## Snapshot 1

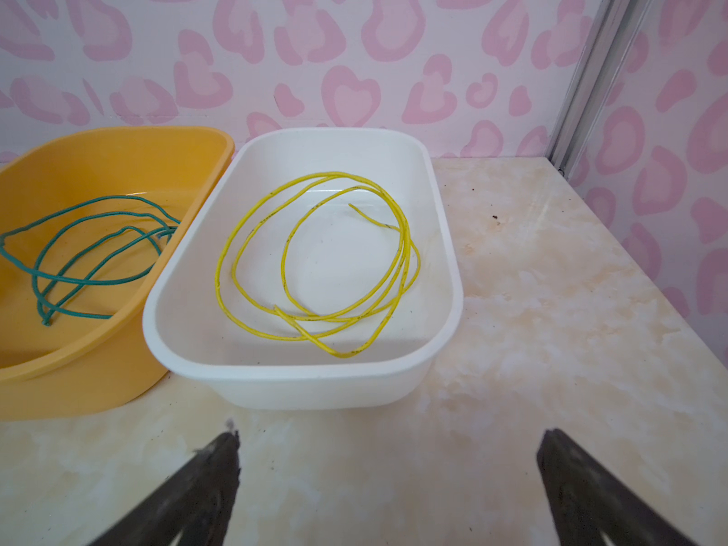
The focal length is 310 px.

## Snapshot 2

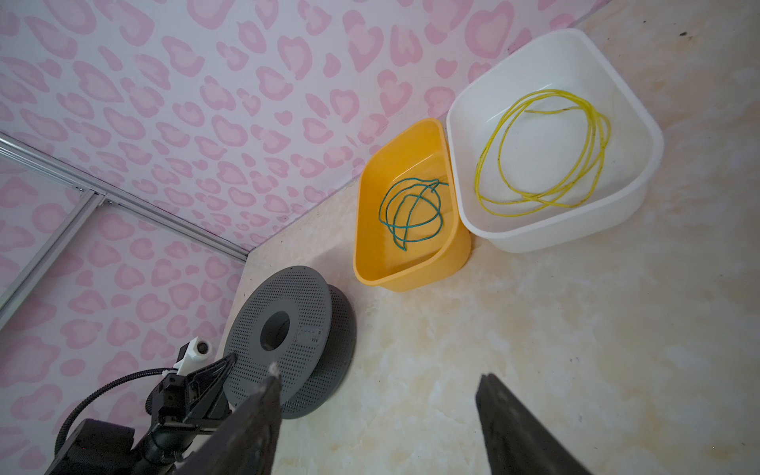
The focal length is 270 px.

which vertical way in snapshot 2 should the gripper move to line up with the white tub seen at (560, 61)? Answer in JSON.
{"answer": "up"}
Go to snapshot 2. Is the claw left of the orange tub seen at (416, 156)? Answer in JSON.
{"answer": true}
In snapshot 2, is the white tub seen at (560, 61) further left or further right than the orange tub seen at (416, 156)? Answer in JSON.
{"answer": "right"}
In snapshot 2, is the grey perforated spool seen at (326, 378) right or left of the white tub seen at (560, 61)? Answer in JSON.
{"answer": "left"}
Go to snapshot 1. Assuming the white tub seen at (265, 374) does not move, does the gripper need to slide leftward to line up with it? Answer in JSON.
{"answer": true}
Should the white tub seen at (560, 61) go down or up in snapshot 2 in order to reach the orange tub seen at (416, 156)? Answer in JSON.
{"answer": "down"}
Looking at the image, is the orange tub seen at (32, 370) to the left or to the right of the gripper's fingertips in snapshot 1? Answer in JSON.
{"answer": "left"}
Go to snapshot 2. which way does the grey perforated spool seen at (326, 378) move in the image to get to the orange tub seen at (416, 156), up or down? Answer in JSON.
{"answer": "up"}
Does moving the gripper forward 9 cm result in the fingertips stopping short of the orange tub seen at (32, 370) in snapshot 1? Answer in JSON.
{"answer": false}
